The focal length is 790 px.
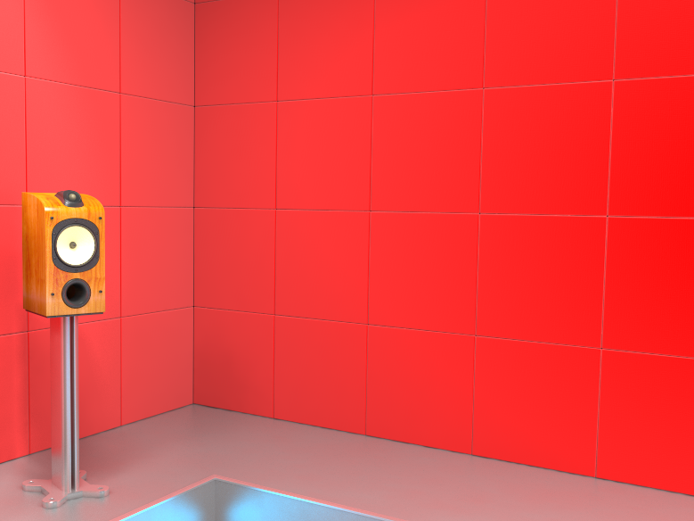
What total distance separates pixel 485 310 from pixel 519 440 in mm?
534

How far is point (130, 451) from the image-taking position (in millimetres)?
3222

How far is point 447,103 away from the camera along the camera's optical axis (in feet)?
10.7

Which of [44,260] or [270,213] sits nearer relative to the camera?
[44,260]

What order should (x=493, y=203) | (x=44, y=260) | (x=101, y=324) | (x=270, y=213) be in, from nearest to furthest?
1. (x=44, y=260)
2. (x=493, y=203)
3. (x=101, y=324)
4. (x=270, y=213)

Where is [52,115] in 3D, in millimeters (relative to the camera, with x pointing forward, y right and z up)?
(3172, -1190, 584)

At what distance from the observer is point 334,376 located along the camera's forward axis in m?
3.59

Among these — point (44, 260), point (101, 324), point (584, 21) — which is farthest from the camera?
point (101, 324)

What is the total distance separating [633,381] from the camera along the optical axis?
295 cm

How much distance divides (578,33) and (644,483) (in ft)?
5.56

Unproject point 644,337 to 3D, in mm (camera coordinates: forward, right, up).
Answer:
(2926, 1094, -284)

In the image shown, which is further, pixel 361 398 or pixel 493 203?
pixel 361 398

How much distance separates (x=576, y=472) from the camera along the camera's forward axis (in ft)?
10.1

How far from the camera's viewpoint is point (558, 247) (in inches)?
121

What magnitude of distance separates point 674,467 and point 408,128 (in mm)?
1671

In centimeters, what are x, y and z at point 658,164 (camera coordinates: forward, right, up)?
(287, 112, 34)

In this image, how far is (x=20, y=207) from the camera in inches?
120

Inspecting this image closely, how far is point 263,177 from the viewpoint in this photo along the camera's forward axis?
373 centimetres

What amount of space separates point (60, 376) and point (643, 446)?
212cm

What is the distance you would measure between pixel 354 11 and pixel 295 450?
190 cm

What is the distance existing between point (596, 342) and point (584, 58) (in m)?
1.07

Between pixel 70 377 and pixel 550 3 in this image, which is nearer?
pixel 70 377

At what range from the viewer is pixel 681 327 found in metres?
2.86
